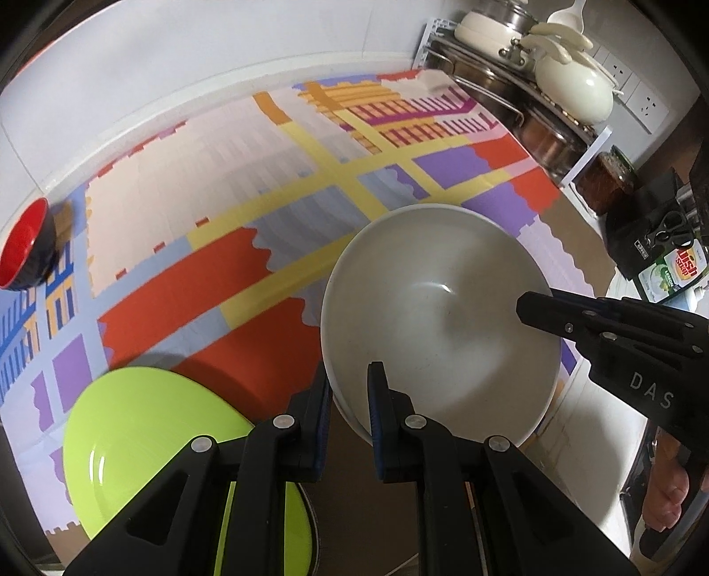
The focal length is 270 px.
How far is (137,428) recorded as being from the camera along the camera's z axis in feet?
0.44

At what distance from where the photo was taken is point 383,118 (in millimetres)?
323

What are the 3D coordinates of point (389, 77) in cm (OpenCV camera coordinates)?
(7.3, -42.4, 38.4)

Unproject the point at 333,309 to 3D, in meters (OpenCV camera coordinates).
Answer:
(-0.007, 0.003, 0.111)

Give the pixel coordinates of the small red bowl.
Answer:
[25, 253]

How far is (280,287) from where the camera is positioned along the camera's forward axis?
0.680 feet

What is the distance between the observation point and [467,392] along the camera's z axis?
5.50 inches

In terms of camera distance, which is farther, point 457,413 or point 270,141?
point 270,141

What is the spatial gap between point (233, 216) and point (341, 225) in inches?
3.98

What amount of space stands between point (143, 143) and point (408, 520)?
19.74 inches

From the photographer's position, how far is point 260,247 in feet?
0.71

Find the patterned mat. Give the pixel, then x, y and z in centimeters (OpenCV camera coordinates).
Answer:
[213,293], at (-10.9, -0.6, 19.7)

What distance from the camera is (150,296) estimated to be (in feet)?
0.61

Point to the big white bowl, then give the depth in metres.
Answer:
(439, 319), 0.152 metres

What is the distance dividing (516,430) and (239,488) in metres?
0.13

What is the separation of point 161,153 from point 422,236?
1.073 feet

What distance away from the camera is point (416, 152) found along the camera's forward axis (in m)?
0.30

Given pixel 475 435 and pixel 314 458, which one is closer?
pixel 314 458

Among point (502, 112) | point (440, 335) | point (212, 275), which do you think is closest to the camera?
point (440, 335)

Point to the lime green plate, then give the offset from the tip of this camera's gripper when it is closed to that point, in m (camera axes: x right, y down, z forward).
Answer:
(146, 448), offset (-0.146, 0.071, 0.002)

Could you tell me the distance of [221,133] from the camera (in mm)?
266
